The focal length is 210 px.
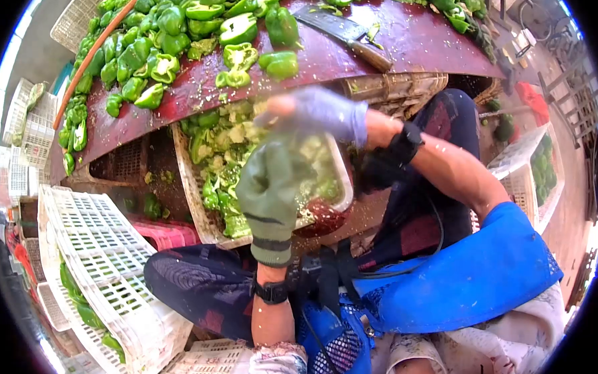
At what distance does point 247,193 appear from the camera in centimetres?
21.5

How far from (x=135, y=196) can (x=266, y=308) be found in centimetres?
89.1

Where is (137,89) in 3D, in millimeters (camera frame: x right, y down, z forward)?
(-417, -240, 361)

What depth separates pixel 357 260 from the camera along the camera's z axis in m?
0.335

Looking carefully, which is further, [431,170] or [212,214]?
[212,214]

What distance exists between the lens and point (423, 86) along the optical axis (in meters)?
0.385

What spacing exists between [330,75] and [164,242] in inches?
23.10

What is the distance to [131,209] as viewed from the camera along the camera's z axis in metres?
0.684

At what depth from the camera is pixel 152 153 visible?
750 millimetres

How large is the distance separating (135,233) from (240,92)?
0.486m

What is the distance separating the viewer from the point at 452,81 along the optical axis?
0.696 meters

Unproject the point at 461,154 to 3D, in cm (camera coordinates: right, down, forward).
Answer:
(21.7, -3.8, 20.8)

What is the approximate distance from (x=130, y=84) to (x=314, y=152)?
0.523 meters

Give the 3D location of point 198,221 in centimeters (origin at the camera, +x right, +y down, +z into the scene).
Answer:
(-23.2, 8.2, 43.2)

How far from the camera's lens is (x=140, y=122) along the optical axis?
14.86 inches

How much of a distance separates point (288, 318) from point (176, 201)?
70.3cm

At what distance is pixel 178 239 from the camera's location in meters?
0.537

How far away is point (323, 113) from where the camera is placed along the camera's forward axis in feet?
0.737

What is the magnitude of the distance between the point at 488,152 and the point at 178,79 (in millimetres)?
1255

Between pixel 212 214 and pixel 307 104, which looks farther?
pixel 212 214
